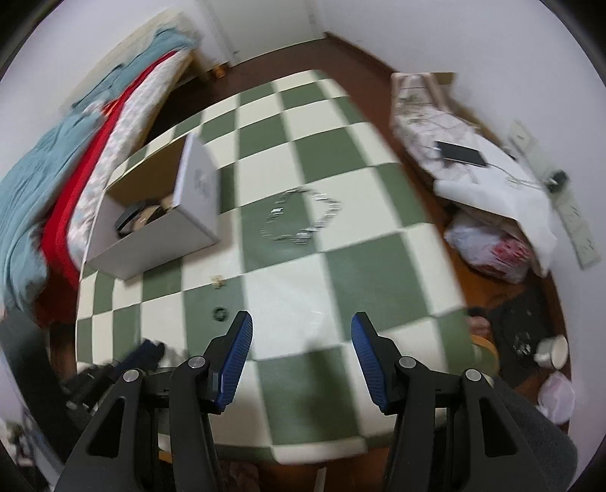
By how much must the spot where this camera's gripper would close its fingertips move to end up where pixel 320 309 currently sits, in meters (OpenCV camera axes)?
(0.014, 0.004, 0.049)

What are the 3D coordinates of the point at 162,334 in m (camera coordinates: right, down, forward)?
(-0.145, 0.081, 0.204)

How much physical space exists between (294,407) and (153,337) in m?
0.165

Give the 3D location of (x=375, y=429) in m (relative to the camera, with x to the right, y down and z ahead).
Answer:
(0.055, 0.128, 0.132)

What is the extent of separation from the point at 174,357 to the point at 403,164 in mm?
821

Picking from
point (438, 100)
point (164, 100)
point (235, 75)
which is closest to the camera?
point (438, 100)

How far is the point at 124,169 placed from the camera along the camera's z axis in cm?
38.0

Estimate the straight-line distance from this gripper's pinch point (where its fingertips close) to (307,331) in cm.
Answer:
5.0

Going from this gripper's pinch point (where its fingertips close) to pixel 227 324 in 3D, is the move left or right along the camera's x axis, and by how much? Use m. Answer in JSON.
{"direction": "left", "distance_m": 0.066}

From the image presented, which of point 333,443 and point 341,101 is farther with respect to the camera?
point 341,101

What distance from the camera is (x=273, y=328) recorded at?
0.595ft

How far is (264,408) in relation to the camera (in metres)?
0.157

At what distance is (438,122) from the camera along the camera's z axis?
51.1 centimetres

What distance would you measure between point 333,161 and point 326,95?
15.1 cm

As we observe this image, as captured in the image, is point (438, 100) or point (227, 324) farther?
point (438, 100)

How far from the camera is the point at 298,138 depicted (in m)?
0.258

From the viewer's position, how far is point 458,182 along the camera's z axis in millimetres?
426

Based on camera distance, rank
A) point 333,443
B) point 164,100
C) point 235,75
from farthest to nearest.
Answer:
point 235,75 → point 164,100 → point 333,443

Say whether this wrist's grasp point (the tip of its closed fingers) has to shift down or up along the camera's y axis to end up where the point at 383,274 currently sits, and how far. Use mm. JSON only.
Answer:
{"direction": "up", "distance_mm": 23}

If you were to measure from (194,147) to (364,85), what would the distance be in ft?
3.860

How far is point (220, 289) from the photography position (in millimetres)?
206

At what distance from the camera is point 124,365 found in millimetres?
127

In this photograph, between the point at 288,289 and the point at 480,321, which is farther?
the point at 480,321

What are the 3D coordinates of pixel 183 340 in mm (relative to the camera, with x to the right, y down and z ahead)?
(-115, 81, 196)

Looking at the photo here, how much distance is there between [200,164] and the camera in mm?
217

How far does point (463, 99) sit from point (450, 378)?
0.860m

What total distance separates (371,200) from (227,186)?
162 mm
